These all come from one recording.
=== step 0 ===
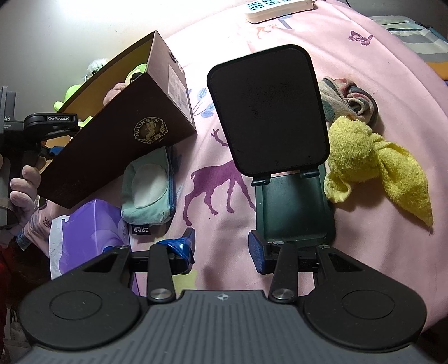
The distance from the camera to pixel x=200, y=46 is 413 mm.
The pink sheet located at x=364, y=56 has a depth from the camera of 223 mm.
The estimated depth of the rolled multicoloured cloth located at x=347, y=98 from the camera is 169 mm.
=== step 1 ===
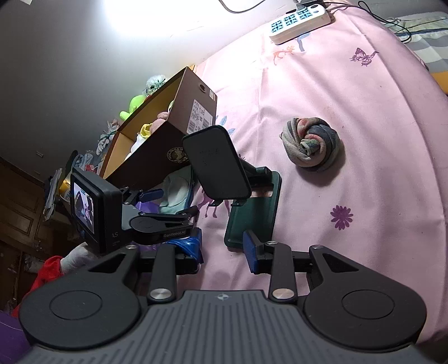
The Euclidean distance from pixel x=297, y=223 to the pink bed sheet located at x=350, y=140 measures 122 mm.
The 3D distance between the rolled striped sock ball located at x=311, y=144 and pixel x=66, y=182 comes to 1169 mm.
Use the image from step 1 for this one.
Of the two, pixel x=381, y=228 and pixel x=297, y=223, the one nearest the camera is pixel x=381, y=228.
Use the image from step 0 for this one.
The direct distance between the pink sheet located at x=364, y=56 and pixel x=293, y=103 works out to 247 mm.
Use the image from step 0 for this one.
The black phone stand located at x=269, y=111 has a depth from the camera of 128 mm.
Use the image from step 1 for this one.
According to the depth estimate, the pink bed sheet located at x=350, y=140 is 219 mm from the camera.
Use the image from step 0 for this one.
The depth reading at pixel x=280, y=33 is 301 mm.
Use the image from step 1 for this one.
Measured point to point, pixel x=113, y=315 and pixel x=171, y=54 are 838 mm apart.
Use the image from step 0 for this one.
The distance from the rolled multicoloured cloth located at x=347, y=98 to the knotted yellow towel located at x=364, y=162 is 75 mm.
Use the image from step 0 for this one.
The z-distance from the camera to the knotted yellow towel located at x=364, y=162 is 140 mm.
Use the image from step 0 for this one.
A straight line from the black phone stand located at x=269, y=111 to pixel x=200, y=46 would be 402 mm long.
